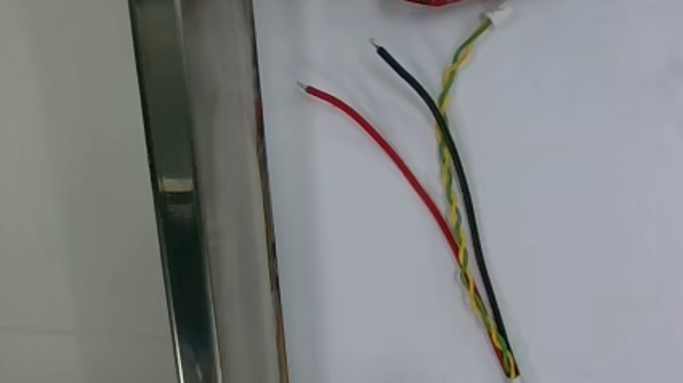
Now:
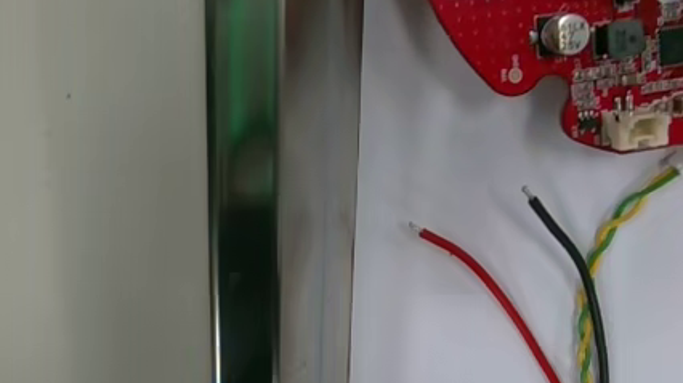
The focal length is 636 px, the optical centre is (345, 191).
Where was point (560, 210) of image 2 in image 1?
[411, 63]
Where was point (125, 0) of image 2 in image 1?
out of view
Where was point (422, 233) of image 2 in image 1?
[308, 89]
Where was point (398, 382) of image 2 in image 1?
[312, 218]
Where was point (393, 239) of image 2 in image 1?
[292, 101]
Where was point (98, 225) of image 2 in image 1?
[76, 119]
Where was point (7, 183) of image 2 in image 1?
[7, 94]
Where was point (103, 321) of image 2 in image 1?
[87, 197]
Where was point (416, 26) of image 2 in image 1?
out of view
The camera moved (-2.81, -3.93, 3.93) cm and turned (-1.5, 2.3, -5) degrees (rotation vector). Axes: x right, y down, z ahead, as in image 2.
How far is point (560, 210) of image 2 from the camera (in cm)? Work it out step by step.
Same point in image 1: (411, 63)
Lens distortion: small
Without the rotation = (411, 63) rotated by (1.5, -2.3, 5) degrees = (397, 51)
Parallax in x = 397 - 560 = -163 px
Pixels from centre = 397 - 345 = 52 px
Depth = (focal length * move right - pixels from centre * move ahead) / parallax = (636 * (-2.81) - 52 * 3.93) / (-163) = (-1787.16 - 204.36) / (-163) = -1991.52 / (-163) = 12.2 cm
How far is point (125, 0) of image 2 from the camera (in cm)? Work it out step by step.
Same point in image 1: out of view, so can't triangulate
Depth: about 12.1 cm
